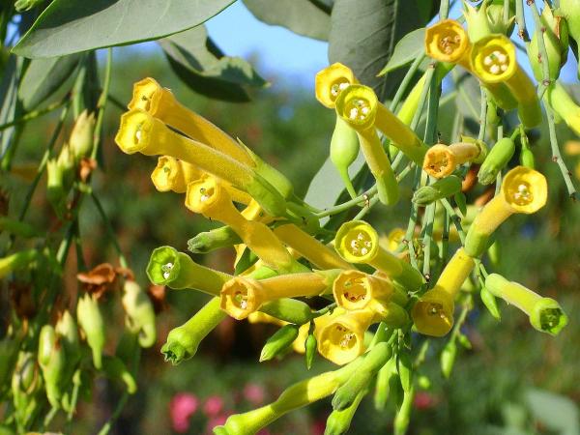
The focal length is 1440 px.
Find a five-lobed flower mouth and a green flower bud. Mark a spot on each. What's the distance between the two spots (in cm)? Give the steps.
Five-lobed flower mouth: at (525, 189), depth: about 27.4 cm
Green flower bud: at (183, 272), depth: about 28.1 cm
Offset across the image: about 6.8 cm
Depth offset = 28.1 - 27.4 = 0.7 cm
Total distance = sqrt(offset across the image^2 + depth offset^2) = sqrt(6.8^2 + 0.7^2) = 6.8 cm
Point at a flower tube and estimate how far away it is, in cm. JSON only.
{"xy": [196, 155], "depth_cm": 28.6}
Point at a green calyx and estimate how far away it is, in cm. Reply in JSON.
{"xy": [437, 190], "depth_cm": 28.8}
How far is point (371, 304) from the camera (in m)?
0.27
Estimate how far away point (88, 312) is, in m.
0.42
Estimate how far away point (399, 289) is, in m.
0.28
